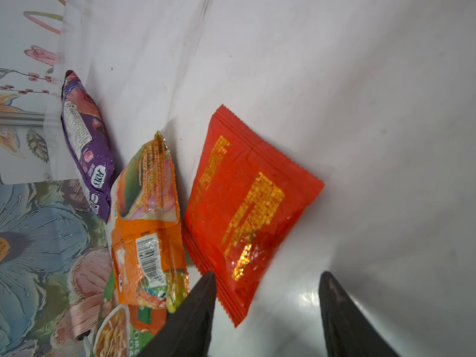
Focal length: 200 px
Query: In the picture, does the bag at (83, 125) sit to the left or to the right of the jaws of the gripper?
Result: left
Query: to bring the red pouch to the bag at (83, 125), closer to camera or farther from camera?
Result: farther
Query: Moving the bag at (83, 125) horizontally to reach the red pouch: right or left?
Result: right
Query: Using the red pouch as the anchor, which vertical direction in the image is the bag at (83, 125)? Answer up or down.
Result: up
